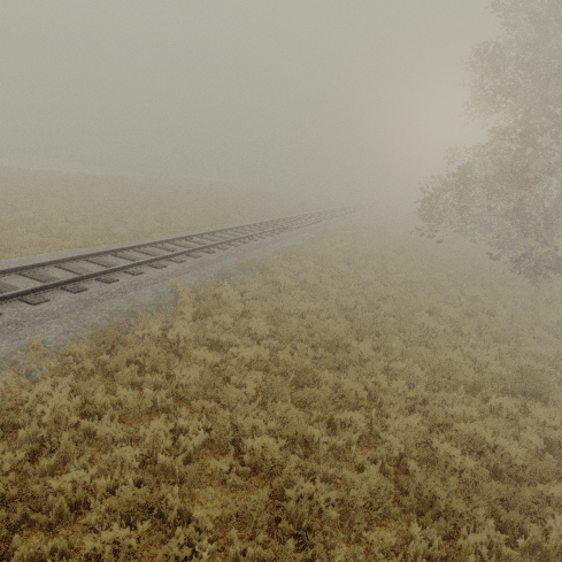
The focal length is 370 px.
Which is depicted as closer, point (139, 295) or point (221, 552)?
point (221, 552)

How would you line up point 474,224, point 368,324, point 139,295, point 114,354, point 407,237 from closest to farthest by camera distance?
1. point 114,354
2. point 139,295
3. point 368,324
4. point 474,224
5. point 407,237

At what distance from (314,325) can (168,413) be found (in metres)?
4.99

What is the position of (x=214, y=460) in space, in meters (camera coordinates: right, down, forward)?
(-0.95, 2.56, 5.11)

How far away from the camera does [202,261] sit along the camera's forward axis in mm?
13823

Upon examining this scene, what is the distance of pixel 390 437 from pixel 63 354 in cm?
624

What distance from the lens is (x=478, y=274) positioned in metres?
19.8

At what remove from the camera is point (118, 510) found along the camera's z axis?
4.03m

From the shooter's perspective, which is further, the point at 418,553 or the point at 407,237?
the point at 407,237

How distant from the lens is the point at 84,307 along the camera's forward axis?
28.6 feet

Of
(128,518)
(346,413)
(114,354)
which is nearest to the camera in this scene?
(128,518)

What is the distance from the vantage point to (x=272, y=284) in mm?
14072

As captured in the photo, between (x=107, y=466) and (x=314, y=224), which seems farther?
(x=314, y=224)

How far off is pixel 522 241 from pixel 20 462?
64.8ft

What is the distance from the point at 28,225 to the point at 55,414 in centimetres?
1308

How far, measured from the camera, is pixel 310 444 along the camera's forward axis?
6.07 meters

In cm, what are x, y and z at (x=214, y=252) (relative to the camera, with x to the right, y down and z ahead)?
(-276, -116, 1512)

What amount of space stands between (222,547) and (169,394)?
2873mm

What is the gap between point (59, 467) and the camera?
16.4ft

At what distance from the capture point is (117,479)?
4642 millimetres

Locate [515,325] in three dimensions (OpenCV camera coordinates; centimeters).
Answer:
(821, 160, 1309)

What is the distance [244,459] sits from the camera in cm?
533
